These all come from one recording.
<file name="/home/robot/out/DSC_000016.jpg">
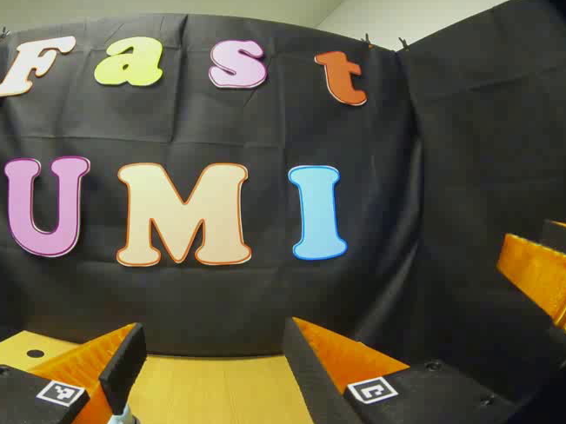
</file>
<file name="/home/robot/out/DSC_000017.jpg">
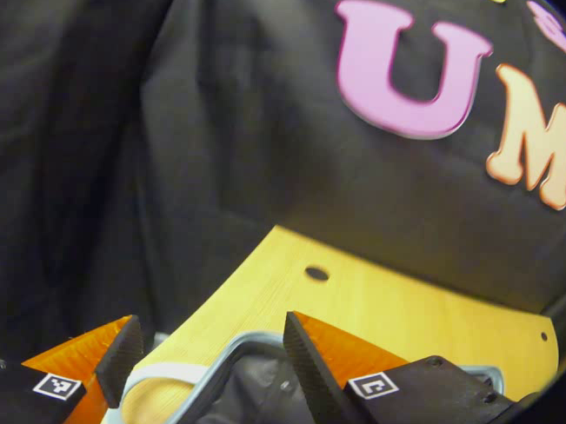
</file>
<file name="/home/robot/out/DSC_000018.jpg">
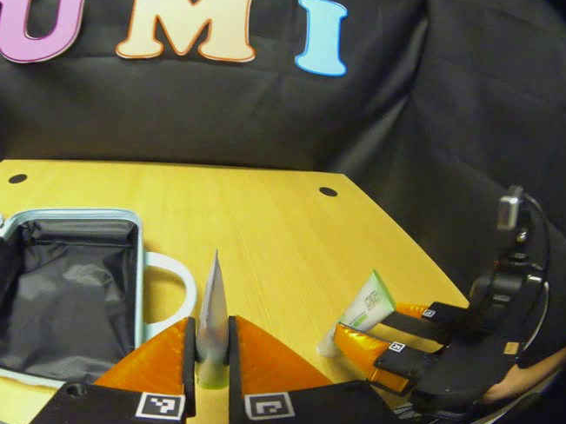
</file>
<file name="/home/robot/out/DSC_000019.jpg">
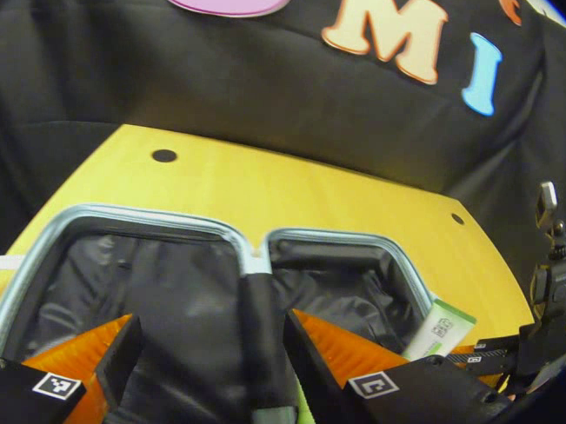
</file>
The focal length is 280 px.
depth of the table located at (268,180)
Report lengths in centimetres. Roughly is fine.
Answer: From the look of it, the table located at (268,180) is 58 centimeters from the camera.
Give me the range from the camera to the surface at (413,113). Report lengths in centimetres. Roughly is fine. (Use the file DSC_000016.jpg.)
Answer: The camera sees the surface at (413,113) at a depth of 97 centimeters.
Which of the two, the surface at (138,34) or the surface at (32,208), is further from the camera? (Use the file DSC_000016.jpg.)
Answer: Seen from the camera, of the surface at (138,34) and the surface at (32,208) the further one is the surface at (138,34).
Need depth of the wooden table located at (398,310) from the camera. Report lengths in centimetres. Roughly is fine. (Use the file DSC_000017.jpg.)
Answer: The depth of the wooden table located at (398,310) is 50 centimeters.
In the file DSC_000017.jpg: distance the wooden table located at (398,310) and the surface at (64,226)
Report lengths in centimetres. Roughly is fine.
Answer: Taking depth into account, the wooden table located at (398,310) and the surface at (64,226) are 77 centimeters apart.
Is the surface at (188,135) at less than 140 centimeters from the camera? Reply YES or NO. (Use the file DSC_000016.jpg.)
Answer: YES
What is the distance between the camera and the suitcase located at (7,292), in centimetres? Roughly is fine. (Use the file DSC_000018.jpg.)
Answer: Looking through the camera, the suitcase located at (7,292) is about 22 centimeters away.
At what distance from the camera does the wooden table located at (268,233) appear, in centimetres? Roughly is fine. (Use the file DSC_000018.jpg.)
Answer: The depth at the wooden table located at (268,233) is 55 centimeters.
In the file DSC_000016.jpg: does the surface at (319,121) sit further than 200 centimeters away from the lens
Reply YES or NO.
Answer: NO
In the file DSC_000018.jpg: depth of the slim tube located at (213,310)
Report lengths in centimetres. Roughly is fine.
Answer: The camera's distance to the slim tube located at (213,310) comes out to 11 centimeters.
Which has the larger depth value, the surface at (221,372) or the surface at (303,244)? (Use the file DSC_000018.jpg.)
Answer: Comparing the surface at (221,372) with the surface at (303,244), the object at greater depth is the surface at (303,244).
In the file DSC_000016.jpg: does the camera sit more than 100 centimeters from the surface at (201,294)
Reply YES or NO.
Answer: NO
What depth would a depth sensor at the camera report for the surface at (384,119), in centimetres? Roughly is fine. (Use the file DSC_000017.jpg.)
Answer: The distance from the camera to the surface at (384,119) is 49 centimeters.
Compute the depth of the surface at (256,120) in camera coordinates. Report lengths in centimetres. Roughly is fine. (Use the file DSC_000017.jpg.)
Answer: The surface at (256,120) appears at a camera distance of 57 centimeters.
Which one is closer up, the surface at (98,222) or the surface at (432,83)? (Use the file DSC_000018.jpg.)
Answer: Looking at the surface at (98,222) and the surface at (432,83), what sits nearer the lens is the surface at (98,222).
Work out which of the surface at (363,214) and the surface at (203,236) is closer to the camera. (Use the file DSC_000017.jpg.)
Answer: Of the surface at (363,214) and the surface at (203,236), the one in front from the camera's view is the surface at (363,214).
